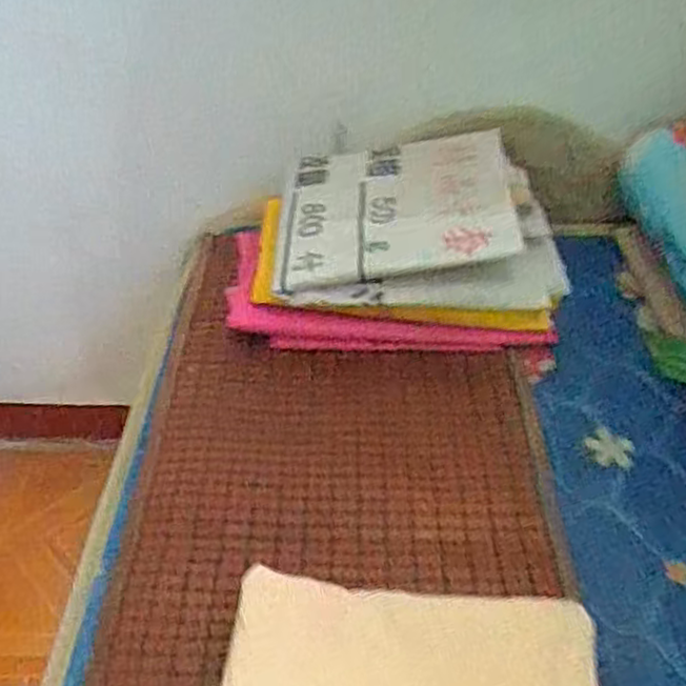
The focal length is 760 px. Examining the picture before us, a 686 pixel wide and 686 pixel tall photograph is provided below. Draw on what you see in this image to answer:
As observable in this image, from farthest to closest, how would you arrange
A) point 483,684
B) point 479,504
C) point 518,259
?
point 518,259
point 479,504
point 483,684

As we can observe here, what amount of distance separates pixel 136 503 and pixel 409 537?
1.016 feet

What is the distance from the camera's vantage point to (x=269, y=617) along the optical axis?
696 millimetres

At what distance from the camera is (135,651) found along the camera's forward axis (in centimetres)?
71.6

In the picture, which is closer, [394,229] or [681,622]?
[681,622]

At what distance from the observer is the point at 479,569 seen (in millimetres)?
790

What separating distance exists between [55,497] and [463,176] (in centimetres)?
124.4

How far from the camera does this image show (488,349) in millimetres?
1005

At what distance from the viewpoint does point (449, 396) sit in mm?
959

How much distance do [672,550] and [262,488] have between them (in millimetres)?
449

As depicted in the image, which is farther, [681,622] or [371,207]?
[371,207]

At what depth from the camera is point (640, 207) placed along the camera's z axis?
110.6 centimetres

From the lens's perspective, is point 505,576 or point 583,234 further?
point 583,234

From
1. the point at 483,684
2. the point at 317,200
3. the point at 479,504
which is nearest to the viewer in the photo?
the point at 483,684

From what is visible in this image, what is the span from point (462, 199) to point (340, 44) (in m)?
0.34

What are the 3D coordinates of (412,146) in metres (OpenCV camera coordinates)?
(0.104, -0.292, 1.128)

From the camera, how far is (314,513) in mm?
837

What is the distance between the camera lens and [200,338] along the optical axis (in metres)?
1.04

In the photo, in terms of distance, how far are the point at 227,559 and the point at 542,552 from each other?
0.33 meters

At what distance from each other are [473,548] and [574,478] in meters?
0.16

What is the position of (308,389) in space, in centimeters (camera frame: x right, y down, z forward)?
(-4.4, 6.1, 98.4)

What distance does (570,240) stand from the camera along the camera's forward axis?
1.19 m

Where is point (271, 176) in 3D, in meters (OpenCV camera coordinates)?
(-0.137, -0.321, 1.463)
